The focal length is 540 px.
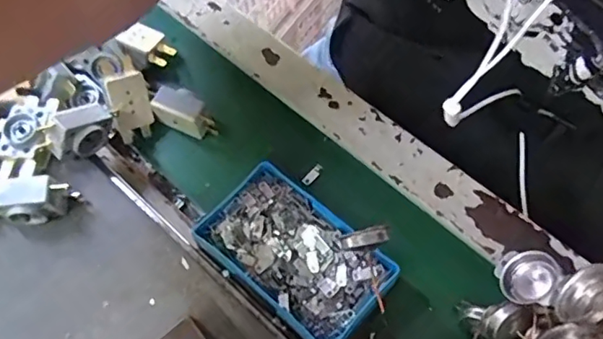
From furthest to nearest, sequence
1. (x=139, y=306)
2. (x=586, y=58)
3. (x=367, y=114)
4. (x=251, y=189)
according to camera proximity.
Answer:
(x=367, y=114), (x=251, y=189), (x=139, y=306), (x=586, y=58)

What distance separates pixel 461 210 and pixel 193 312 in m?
0.19

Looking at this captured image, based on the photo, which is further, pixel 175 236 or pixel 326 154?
pixel 326 154

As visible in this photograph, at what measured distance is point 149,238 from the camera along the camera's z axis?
1.100 feet

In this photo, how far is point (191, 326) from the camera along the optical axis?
0.953ft

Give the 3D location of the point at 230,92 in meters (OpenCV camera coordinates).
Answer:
(-0.056, -0.060, 0.419)

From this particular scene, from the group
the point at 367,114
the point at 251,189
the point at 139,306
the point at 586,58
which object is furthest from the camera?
the point at 367,114

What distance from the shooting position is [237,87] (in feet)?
1.39

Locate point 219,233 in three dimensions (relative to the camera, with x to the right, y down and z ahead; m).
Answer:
(-0.053, 0.041, 0.346)

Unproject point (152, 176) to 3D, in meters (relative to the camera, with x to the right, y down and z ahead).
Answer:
(-0.112, 0.005, 0.400)

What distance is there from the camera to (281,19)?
93.4 centimetres

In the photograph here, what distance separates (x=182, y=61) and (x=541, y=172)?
27.5 centimetres

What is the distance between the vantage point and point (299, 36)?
1.01m

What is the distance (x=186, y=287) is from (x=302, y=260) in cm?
7.4

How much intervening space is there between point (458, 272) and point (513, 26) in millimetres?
157

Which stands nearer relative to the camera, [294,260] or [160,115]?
[294,260]

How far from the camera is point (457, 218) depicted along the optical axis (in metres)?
0.36

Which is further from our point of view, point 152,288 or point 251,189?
point 251,189

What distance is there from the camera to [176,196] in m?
0.40

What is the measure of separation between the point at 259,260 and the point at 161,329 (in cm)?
7.2

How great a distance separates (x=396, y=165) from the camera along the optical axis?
1.239 ft

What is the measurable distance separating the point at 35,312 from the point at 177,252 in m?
0.09

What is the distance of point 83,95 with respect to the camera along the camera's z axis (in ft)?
1.28
